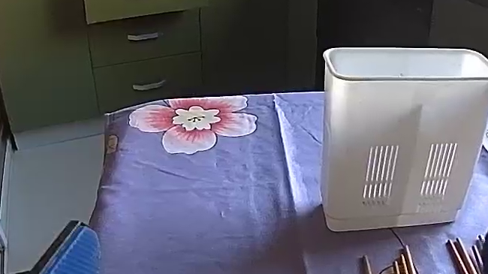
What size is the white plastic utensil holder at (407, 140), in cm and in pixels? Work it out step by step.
Actual span ≈ 16.4 cm
Opposite edges: (408, 226), (412, 48)
Span in pixels = √((412 − 408)² + (226 − 48)²) = 178 px
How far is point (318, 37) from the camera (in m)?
1.823
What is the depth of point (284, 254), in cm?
38.4
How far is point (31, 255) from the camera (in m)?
1.232
